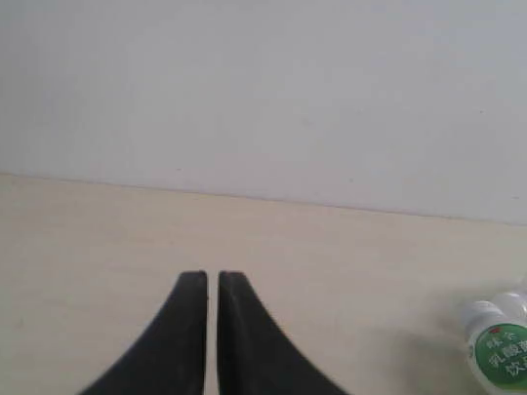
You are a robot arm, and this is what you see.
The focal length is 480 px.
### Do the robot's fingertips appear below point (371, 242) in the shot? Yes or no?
yes

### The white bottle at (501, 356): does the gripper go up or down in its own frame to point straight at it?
down

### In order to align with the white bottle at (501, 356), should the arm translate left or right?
right

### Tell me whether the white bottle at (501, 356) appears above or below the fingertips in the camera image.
below

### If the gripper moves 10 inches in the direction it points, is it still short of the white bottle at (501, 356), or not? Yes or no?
no

